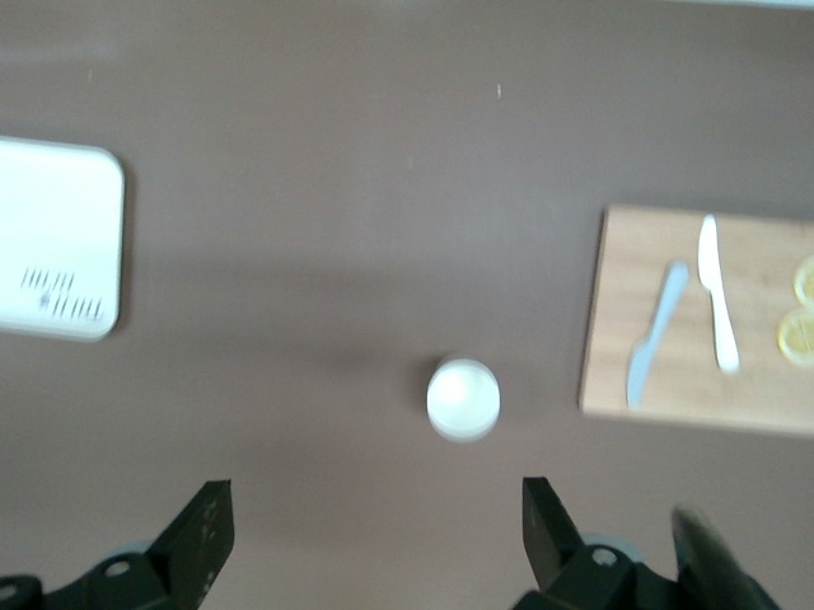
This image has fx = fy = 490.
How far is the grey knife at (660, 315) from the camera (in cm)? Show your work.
Actual size ≈ 17.3 cm
Endpoints: (627, 400), (682, 261)
Size in pixels = √((682 - 627)² + (400 - 261)²) = 149 px
Distance = focal length · actual size / size in pixels = 490 · 17.3 / 149 = 56.9 cm
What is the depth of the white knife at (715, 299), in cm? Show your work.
Actual size ≈ 17.8 cm
Endpoints: (703, 222), (728, 372)
Size in pixels = √((728 - 703)² + (372 - 222)²) = 152 px
Distance = focal length · actual size / size in pixels = 490 · 17.8 / 152 = 57.4 cm
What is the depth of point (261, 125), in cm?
56.8
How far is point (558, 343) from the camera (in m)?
0.585
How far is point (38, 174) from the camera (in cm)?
57.7
